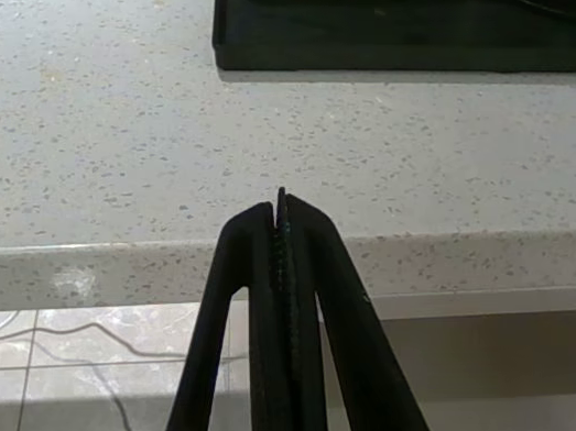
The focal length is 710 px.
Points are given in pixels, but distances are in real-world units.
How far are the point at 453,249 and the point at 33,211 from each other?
19.3cm

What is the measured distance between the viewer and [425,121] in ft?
1.281

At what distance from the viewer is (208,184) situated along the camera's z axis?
0.341 metres

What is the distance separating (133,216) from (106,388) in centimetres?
107.6

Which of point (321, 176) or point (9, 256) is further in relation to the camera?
point (321, 176)

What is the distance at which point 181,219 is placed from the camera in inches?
12.66

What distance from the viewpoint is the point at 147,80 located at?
16.19 inches

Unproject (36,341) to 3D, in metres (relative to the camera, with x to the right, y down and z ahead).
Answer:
(-0.507, 0.253, 1.369)

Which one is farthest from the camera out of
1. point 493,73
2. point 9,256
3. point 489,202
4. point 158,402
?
point 158,402

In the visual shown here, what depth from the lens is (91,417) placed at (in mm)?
1262

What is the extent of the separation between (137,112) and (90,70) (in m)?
0.056

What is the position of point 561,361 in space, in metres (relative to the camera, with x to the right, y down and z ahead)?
(0.283, 0.154, 0.764)

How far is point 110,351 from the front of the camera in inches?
53.94

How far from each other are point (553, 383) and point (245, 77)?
0.508 metres

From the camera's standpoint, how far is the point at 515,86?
0.421m

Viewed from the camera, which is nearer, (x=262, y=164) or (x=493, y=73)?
(x=262, y=164)

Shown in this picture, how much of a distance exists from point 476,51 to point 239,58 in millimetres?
135

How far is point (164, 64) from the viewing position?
1.401 feet

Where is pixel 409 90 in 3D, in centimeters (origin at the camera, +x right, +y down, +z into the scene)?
(6.7, -7.0, 41.3)

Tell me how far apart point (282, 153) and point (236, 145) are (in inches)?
0.96

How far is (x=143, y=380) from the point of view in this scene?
1328 millimetres

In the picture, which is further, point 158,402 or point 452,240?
point 158,402

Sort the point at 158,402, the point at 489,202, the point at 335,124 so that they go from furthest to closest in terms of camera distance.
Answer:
the point at 158,402 → the point at 335,124 → the point at 489,202
